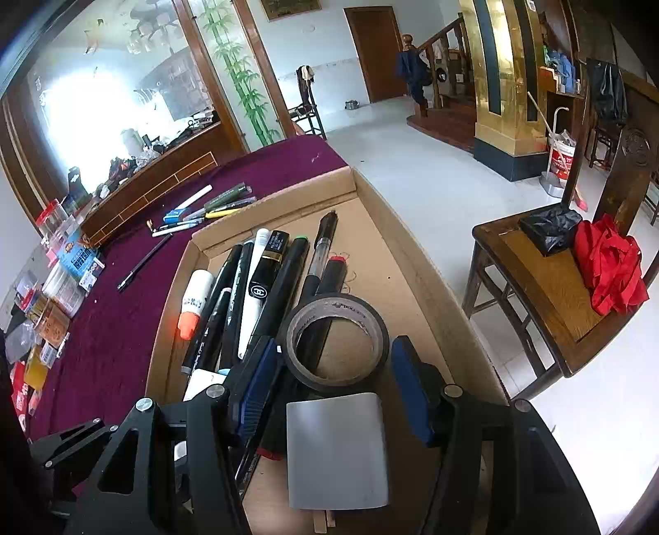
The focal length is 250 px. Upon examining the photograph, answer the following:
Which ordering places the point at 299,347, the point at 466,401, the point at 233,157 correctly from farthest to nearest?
the point at 233,157 > the point at 299,347 > the point at 466,401

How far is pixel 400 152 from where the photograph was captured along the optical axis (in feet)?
6.75

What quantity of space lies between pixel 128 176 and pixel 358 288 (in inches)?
52.65

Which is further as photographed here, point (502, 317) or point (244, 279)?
point (502, 317)

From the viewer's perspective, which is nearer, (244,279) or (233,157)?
(244,279)

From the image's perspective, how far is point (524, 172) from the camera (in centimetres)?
135.9

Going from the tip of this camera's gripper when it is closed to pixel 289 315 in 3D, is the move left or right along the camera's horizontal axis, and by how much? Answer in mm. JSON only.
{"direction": "left", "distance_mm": 24}

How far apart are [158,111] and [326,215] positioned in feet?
4.28

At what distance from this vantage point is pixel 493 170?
61.58 inches

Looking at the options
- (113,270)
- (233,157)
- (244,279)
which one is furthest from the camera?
(233,157)

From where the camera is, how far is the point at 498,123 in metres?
1.26

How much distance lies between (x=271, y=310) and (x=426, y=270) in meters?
0.10

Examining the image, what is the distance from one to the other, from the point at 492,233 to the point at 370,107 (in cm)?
424.0

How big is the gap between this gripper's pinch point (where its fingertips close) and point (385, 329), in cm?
2.9

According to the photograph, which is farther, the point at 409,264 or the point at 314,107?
the point at 314,107

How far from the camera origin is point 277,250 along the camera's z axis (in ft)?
0.69

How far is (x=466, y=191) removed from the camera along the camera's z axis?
145.7 centimetres

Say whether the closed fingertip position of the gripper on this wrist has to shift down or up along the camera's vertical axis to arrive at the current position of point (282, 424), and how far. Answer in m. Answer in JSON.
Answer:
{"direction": "down", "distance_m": 0.042}

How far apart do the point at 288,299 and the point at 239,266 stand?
7.7 cm

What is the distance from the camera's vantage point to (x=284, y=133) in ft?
3.69

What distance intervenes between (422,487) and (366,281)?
0.14 m

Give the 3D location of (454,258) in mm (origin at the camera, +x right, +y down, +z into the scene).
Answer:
(601, -97, 1129)

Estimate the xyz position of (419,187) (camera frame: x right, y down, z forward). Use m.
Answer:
(0.615, -0.634, 1.606)

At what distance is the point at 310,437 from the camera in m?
0.10

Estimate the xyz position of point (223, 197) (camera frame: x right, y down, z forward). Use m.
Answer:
(-0.176, -0.133, 0.375)

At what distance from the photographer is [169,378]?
160 millimetres

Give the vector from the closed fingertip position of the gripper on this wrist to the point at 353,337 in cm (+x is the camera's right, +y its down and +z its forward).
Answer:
(1.3, 0.1, 2.8)
